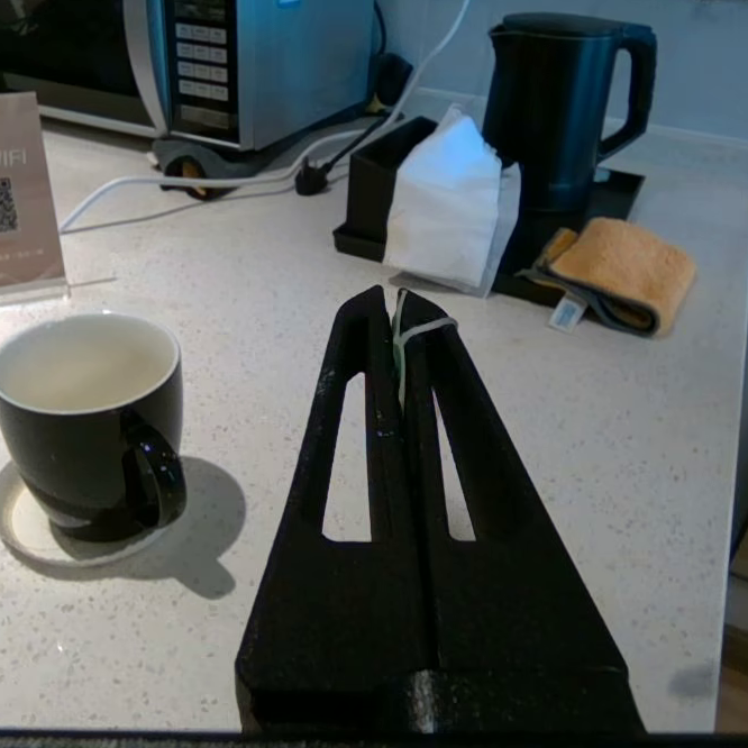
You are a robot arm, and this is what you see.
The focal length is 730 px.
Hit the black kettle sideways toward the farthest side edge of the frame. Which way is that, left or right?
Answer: Left.
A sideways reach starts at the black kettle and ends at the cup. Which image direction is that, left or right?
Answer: Left.
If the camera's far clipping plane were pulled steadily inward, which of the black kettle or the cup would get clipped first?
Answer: The black kettle.
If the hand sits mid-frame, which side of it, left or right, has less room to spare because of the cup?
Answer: Left.
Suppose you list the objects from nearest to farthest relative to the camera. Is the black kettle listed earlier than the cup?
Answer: No.
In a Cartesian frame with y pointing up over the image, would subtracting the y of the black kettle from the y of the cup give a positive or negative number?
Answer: Negative.
